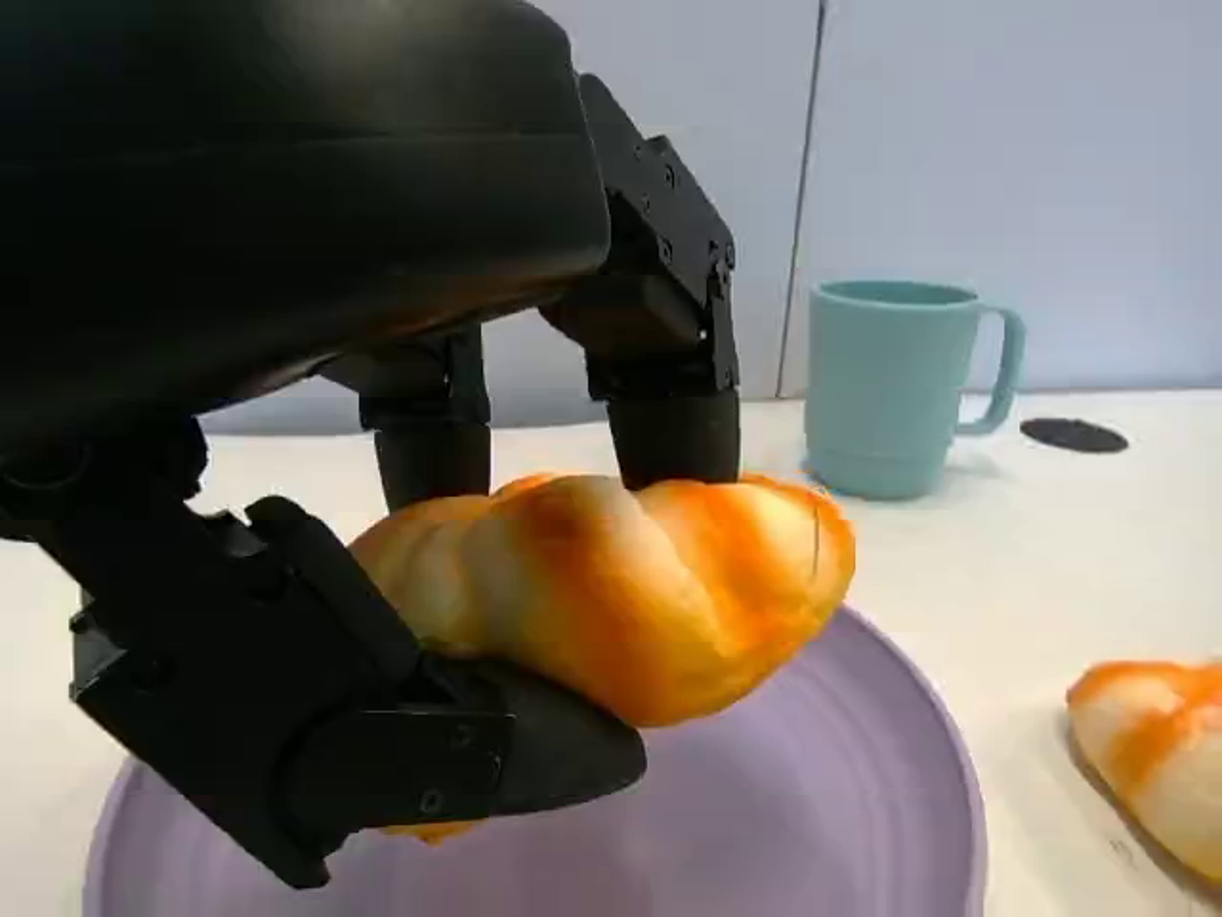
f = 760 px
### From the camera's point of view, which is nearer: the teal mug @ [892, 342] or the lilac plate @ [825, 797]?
lilac plate

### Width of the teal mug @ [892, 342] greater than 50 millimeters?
yes

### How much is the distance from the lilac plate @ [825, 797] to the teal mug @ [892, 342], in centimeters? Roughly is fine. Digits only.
20

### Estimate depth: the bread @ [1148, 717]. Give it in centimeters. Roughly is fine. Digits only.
19

